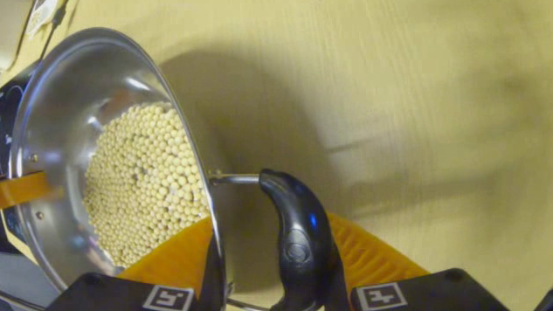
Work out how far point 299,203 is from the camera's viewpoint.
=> 10.5 centimetres
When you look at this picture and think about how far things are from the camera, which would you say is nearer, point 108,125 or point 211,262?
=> point 211,262
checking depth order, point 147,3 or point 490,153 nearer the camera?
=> point 490,153
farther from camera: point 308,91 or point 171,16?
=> point 171,16
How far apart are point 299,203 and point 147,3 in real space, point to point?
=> 27.3 centimetres
